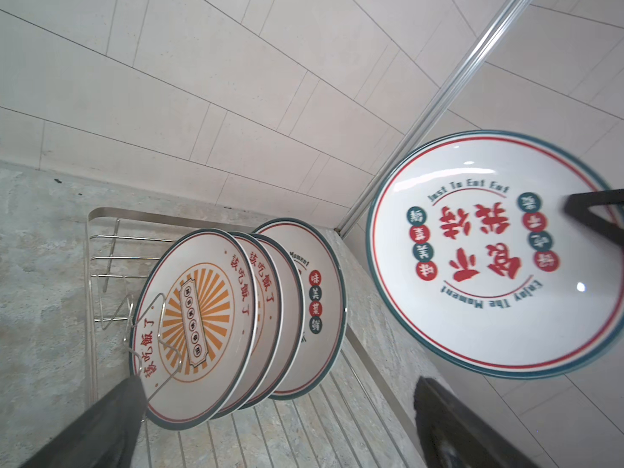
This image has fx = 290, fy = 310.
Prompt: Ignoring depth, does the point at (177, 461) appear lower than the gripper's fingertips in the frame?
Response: Yes.

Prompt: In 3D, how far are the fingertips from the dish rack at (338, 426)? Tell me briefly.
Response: 0.372 m from the fingertips.

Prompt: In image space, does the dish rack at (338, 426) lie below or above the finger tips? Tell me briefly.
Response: In the photo, the dish rack at (338, 426) is below the finger tips.

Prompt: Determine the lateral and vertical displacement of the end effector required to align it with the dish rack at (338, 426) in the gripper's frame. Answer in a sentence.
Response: It's 0.082 m right and 0.320 m down in the gripper's frame.

